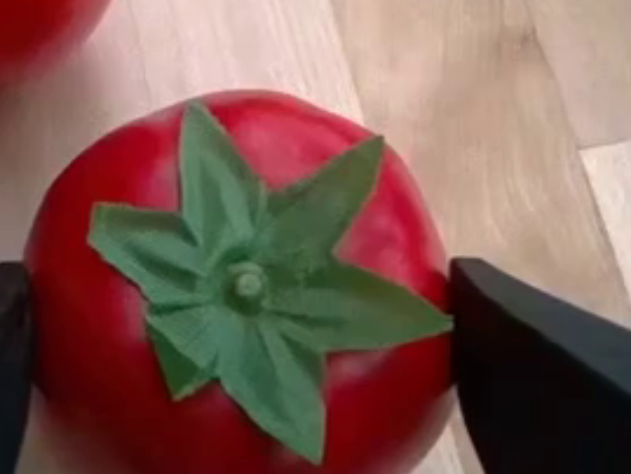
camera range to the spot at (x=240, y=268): 10.1 cm
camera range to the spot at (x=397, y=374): 10.4 cm
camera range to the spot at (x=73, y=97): 15.9 cm
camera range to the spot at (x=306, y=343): 9.9 cm
